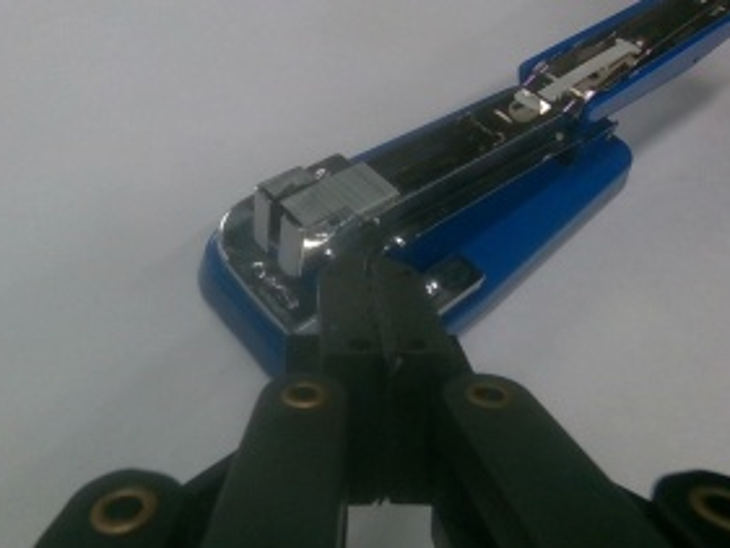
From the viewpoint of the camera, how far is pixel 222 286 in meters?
0.132

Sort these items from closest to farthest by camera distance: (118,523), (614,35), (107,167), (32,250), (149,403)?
1. (118,523)
2. (149,403)
3. (32,250)
4. (107,167)
5. (614,35)

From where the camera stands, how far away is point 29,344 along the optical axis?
0.125 meters

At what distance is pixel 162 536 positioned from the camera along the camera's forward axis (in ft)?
0.174

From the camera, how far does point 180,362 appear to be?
12.8 centimetres

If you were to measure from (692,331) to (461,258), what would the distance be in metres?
0.067

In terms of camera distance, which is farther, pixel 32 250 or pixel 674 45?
pixel 674 45

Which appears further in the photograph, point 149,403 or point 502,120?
point 502,120

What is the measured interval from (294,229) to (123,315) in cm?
5.6

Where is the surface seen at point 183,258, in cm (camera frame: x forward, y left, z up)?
(14.7, 4.9, 0.4)

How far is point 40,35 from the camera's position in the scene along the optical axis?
201 mm

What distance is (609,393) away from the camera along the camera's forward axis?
141 millimetres

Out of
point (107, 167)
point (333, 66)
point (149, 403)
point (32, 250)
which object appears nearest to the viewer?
point (149, 403)

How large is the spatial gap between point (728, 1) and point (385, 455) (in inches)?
8.17

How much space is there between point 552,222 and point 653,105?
9.7 centimetres

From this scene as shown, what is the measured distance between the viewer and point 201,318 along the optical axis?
136 mm

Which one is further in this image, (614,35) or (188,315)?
(614,35)

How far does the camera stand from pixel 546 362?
0.471 ft

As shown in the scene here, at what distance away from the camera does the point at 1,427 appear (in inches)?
4.44

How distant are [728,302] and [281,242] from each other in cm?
12.8

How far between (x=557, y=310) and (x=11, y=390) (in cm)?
13.5

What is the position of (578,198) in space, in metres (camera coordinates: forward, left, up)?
(0.169, -0.061, 0.022)

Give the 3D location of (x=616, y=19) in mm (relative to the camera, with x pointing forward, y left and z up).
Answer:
(190, -81, 83)
